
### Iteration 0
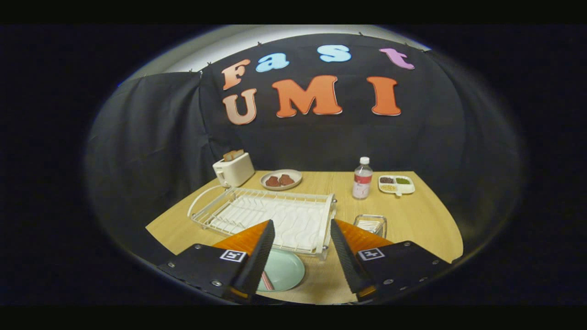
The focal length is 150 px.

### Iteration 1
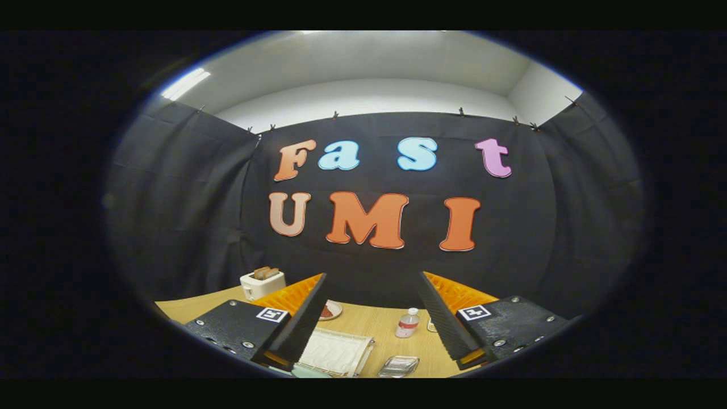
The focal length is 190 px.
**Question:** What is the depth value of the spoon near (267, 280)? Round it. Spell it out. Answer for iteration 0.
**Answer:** twenty-three centimetres

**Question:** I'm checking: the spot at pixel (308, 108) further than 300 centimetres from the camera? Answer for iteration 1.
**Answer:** nope

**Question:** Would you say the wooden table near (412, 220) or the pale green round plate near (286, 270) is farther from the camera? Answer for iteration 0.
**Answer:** the wooden table

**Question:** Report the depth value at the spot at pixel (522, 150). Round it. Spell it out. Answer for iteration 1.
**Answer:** sixty-seven centimetres

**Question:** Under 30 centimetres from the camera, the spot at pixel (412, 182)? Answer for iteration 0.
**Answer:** nope

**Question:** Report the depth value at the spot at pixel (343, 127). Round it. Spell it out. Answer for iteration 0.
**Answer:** sixty-eight centimetres

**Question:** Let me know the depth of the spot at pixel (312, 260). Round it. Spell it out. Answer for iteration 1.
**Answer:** eighty-two centimetres

